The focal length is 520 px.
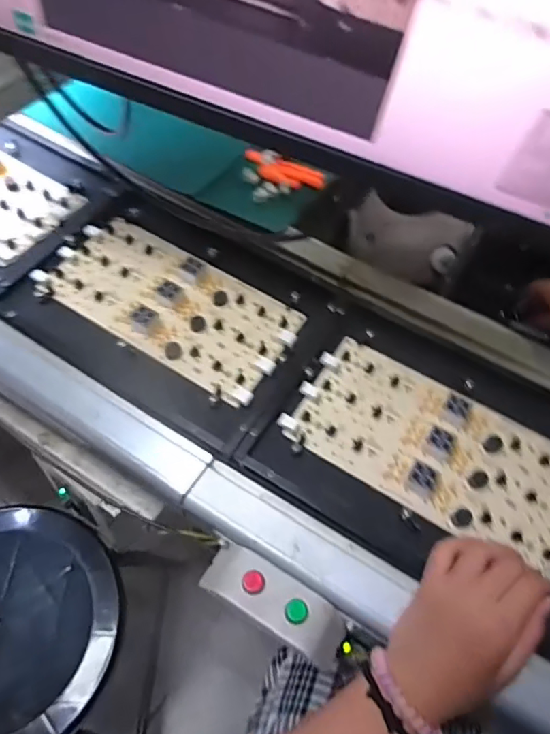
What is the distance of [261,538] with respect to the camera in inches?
16.99

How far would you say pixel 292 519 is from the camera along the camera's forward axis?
1.446 feet

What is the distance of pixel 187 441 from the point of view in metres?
0.472

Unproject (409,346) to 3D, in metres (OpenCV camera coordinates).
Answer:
(0.138, -0.021, 0.538)

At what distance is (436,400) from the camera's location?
1.679 ft

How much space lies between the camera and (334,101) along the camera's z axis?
0.330m

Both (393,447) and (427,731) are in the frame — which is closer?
(427,731)

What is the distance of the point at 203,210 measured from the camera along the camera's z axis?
621 millimetres

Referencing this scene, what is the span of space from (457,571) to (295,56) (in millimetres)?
360

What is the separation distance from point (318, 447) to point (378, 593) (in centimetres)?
13.4

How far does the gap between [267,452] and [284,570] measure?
0.103 meters

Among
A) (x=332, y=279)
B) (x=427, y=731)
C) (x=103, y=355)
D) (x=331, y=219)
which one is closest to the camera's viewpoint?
(x=427, y=731)

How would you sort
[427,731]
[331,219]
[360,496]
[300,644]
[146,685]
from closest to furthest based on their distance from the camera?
[427,731] < [300,644] < [360,496] < [331,219] < [146,685]

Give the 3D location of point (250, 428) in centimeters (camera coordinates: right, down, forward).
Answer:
(-2.2, 5.6, 47.8)

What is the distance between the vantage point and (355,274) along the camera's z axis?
586 mm

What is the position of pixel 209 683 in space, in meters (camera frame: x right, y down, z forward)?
(-0.129, 0.624, 1.032)

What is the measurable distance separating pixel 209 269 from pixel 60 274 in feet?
0.529

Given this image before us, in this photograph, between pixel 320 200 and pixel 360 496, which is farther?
pixel 320 200

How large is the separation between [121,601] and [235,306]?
435 millimetres

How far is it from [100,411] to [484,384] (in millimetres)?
369

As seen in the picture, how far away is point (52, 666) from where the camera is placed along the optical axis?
0.643 metres

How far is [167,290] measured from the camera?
0.543 m

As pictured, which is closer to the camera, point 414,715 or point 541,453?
point 414,715
